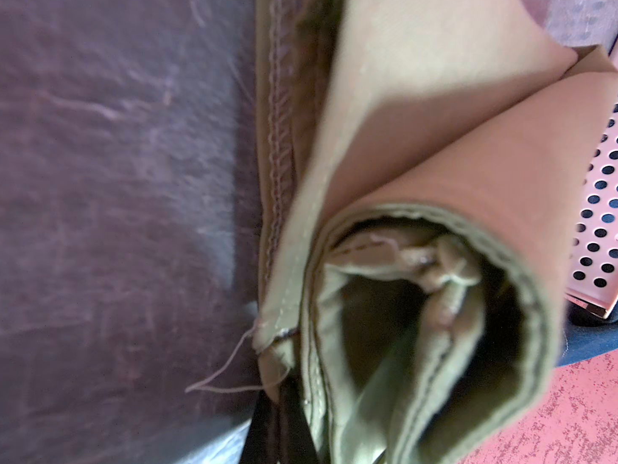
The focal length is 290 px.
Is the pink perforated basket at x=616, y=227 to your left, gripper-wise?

no

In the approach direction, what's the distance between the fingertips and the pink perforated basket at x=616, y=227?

Close to 7.4 inches.

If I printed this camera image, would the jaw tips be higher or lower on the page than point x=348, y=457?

The jaw tips are higher in the camera image.

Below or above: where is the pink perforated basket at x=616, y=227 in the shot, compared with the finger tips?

In the shot, the pink perforated basket at x=616, y=227 is above the finger tips.

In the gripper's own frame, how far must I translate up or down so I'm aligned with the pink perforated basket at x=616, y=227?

Shift 1.3 inches down.

